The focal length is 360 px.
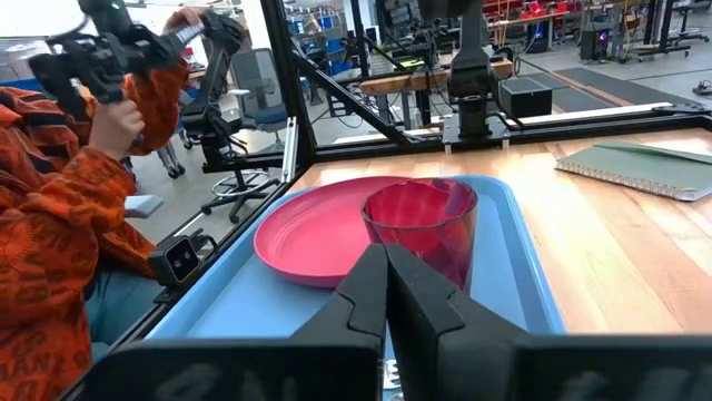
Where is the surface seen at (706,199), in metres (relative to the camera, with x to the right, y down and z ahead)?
(0.400, -0.002, 0.407)

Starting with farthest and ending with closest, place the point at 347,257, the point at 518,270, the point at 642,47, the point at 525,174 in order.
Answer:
1. the point at 642,47
2. the point at 525,174
3. the point at 347,257
4. the point at 518,270

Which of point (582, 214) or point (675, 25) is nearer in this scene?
point (582, 214)

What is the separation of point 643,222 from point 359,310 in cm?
45.2

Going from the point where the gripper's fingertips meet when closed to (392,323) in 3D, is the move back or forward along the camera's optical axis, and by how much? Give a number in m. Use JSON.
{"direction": "back", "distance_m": 0.019}

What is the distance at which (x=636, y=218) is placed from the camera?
399 mm

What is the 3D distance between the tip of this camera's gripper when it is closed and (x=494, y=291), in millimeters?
264

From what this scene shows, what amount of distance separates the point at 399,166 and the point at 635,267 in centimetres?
43.1

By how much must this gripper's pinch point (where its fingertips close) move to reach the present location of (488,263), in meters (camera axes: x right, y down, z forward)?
(0.128, 0.046, 0.266)

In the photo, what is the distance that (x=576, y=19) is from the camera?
16.397 feet

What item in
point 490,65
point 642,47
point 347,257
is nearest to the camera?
point 347,257

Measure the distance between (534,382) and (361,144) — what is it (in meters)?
0.810

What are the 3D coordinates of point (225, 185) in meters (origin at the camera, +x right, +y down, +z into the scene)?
(-1.314, -0.163, 3.616)

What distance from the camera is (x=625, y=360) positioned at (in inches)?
1.33

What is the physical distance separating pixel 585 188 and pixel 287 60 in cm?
60.9

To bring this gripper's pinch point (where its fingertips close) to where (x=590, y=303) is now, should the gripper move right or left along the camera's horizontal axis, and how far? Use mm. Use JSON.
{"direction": "right", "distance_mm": 188}

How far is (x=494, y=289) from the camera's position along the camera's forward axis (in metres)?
0.337

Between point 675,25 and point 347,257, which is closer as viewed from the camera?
point 347,257

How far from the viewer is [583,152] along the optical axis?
1.928 ft

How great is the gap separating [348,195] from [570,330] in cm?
35.0

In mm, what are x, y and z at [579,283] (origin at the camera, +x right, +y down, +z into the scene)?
(202, 74, 325)

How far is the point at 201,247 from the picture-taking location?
486 mm

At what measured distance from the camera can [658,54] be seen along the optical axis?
4.703 meters

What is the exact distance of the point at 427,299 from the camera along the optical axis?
71 mm

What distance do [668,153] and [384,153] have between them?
18.63 inches

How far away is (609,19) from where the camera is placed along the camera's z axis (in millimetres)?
4834

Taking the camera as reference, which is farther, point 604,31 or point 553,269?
point 604,31
